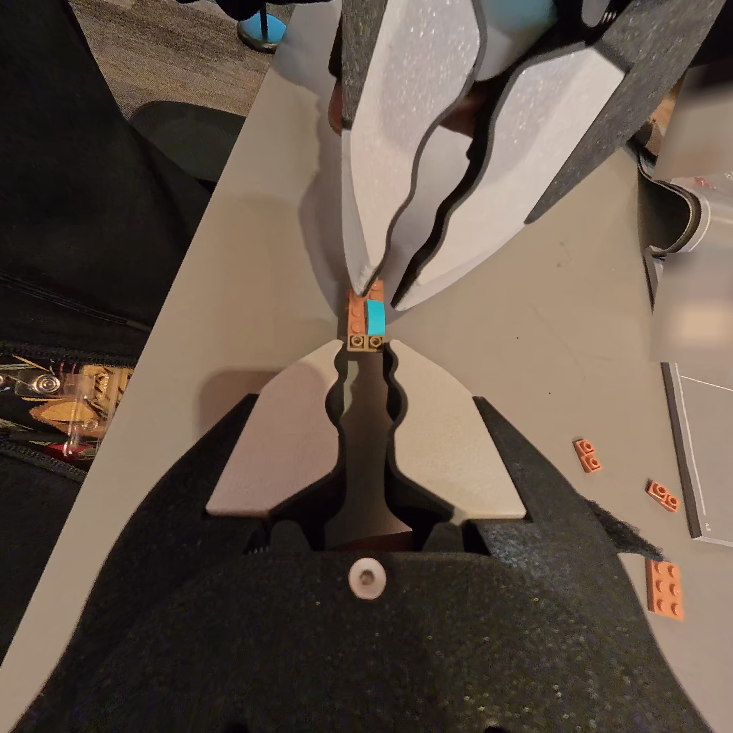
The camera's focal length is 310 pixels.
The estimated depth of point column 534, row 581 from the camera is 0.050 m.
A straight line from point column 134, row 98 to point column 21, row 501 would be 1.678 m long.
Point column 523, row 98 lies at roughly 0.086 m from the camera.
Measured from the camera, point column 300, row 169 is 0.193 m away.
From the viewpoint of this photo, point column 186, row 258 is 0.160 m away.
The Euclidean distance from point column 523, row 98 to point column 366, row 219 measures 0.054 m.
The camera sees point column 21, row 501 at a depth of 0.135 m.
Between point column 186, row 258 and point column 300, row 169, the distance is 0.091 m.
